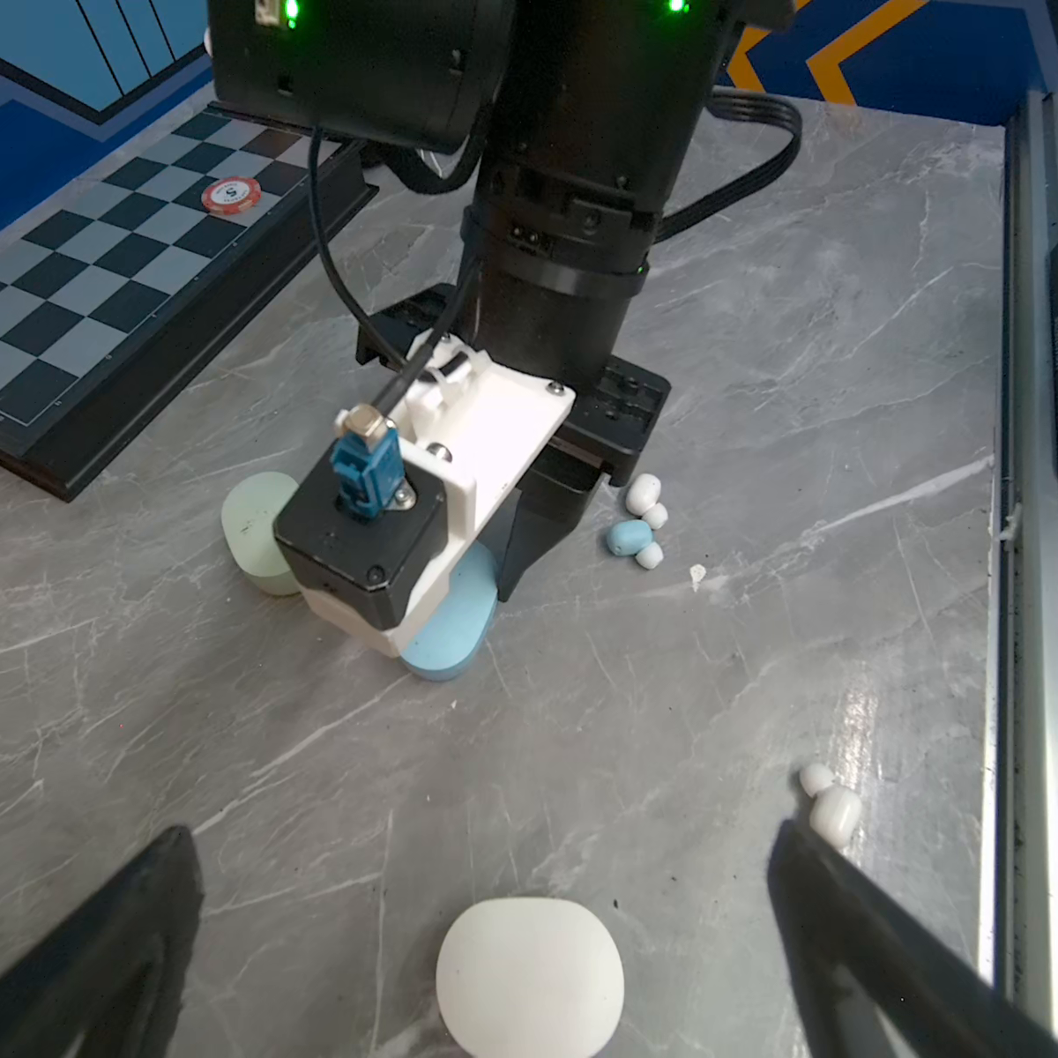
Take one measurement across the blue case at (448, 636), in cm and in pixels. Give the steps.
Real span: about 5.4 cm
Edges: (423, 676), (496, 562)
Span in the image = sqrt((496 - 423)^2 + (676 - 562)^2) = 135 px
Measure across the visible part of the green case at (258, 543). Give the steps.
Real span: about 5.7 cm
Edges: (258, 473), (259, 588)
Span in the image = sqrt((259 - 258)^2 + (588 - 473)^2) = 115 px
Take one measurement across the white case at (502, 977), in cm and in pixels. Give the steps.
Real span: about 5.9 cm
Edges: (435, 977), (624, 977)
Span in the image = 624 - 435 = 189 px
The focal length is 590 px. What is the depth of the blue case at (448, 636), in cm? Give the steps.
Distance = focal length * real span / span in the image = 590 * 5.4 / 135 = 23.6 cm
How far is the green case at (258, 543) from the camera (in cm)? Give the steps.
Distance = focal length * real span / span in the image = 590 * 5.7 / 115 = 29.2 cm
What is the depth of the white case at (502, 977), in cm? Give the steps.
Distance = focal length * real span / span in the image = 590 * 5.9 / 189 = 18.4 cm
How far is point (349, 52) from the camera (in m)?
0.127
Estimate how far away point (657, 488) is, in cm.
29.5
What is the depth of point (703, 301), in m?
0.383
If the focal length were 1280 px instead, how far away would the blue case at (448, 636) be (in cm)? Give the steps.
Distance = focal length * real span / span in the image = 1280 * 5.4 / 135 = 51.2 cm
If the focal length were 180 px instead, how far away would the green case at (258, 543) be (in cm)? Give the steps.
Distance = focal length * real span / span in the image = 180 * 5.7 / 115 = 8.9 cm
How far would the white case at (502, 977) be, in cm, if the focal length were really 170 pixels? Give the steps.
Distance = focal length * real span / span in the image = 170 * 5.9 / 189 = 5.3 cm
